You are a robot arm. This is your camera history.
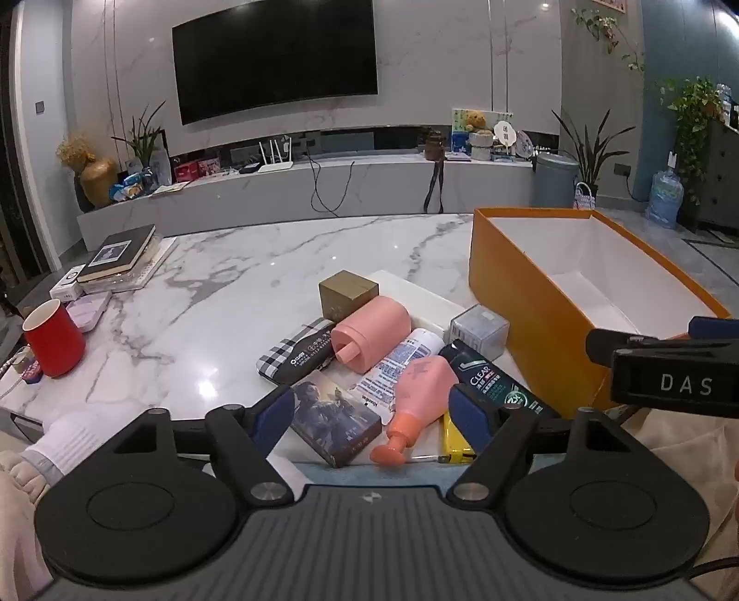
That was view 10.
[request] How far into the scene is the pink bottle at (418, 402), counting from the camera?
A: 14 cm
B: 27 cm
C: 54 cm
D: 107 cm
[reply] B: 27 cm
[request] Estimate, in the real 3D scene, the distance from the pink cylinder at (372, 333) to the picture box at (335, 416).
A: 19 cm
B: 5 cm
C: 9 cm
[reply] C: 9 cm
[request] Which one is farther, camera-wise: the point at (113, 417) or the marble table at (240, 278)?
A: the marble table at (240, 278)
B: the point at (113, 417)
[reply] A: the marble table at (240, 278)
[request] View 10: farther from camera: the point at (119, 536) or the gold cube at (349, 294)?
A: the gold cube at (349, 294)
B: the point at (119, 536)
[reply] A: the gold cube at (349, 294)
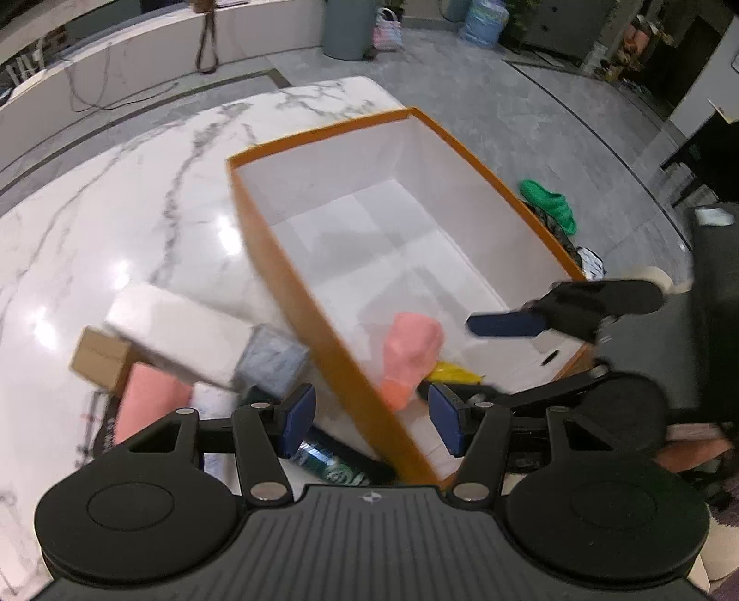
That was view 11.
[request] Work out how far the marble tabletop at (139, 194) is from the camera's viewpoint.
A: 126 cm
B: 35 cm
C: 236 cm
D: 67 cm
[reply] B: 35 cm
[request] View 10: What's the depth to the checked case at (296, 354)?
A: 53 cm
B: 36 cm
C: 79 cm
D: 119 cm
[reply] B: 36 cm
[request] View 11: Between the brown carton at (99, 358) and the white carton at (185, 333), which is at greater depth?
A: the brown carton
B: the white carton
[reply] B: the white carton
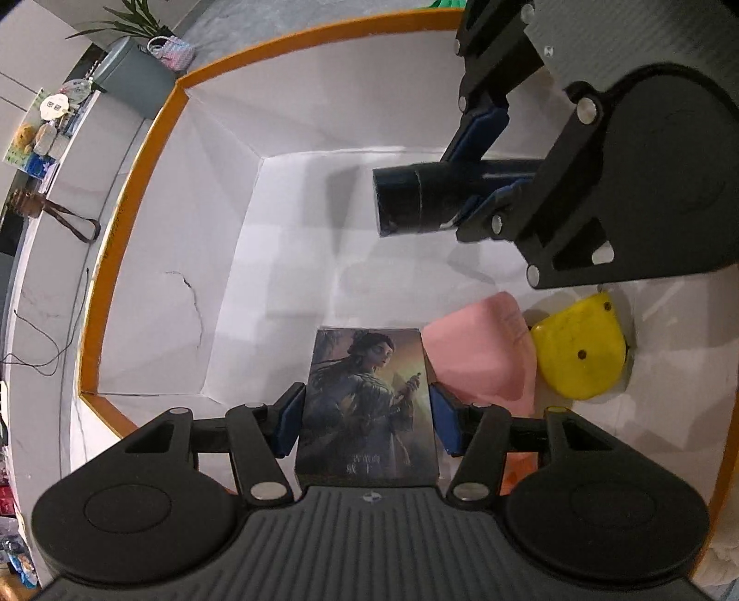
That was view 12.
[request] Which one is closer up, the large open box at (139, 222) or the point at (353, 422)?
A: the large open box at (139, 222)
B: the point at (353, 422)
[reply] B: the point at (353, 422)
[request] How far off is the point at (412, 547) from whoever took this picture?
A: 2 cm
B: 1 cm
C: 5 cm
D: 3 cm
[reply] C: 5 cm
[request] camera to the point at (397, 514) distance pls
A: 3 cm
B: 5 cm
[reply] B: 5 cm
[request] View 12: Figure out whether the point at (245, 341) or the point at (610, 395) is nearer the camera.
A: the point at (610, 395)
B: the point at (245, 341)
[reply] A: the point at (610, 395)
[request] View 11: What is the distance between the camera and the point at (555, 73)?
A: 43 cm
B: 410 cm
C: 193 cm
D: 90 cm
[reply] C: 193 cm
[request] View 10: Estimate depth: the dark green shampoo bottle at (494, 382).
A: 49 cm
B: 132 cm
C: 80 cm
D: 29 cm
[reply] D: 29 cm
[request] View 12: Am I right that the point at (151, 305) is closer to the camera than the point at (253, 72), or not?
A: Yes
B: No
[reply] B: No
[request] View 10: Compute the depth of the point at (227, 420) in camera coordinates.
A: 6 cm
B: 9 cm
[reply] B: 9 cm
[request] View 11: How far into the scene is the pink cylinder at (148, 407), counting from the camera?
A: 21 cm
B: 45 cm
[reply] A: 21 cm
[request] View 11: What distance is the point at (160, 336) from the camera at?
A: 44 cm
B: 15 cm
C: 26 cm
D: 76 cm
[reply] C: 26 cm
